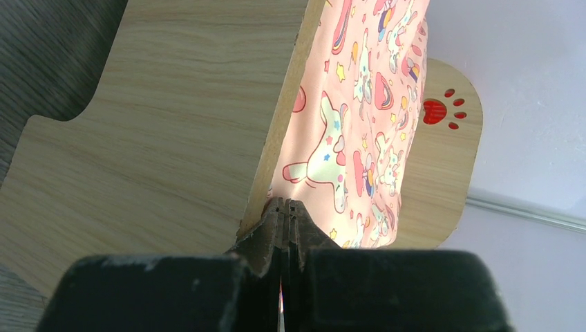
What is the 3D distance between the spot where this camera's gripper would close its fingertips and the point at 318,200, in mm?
18

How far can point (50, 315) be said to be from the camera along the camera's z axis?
1.18 inches

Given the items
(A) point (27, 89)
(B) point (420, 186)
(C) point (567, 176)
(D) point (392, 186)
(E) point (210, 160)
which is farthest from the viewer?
(C) point (567, 176)

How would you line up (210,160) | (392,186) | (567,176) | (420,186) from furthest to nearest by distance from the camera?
(567,176), (420,186), (392,186), (210,160)

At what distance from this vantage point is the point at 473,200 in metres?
0.934

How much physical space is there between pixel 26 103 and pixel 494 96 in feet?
2.516

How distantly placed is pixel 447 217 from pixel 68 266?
510 millimetres

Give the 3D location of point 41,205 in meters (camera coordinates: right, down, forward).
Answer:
(-0.123, 0.019, 0.144)

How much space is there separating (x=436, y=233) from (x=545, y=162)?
462 millimetres

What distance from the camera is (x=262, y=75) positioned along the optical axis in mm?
107

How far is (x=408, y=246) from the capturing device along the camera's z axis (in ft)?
1.594

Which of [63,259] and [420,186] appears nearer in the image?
[63,259]

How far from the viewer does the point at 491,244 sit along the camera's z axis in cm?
88.2

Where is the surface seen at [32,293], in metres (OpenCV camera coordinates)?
(-0.163, 0.079, 0.184)

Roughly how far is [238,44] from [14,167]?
14.4cm

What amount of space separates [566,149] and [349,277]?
2.912ft

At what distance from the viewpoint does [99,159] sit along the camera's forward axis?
0.437ft

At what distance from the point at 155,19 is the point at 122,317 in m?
0.142

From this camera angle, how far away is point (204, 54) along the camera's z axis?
0.394 feet

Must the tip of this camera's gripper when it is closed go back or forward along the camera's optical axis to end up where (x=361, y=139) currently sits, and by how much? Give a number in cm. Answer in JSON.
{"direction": "forward", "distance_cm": 6.2}

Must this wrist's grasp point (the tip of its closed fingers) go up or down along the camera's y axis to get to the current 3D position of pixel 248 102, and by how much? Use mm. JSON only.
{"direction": "up", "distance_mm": 42}

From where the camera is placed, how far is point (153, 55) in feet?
0.433

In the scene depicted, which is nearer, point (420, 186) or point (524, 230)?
point (420, 186)

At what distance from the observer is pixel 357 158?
0.662 feet

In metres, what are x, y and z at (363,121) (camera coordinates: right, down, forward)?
(0.052, -0.033, 0.220)

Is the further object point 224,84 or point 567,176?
point 567,176

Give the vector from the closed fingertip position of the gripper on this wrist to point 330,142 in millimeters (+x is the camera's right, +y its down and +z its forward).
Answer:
(23, -31, 9)
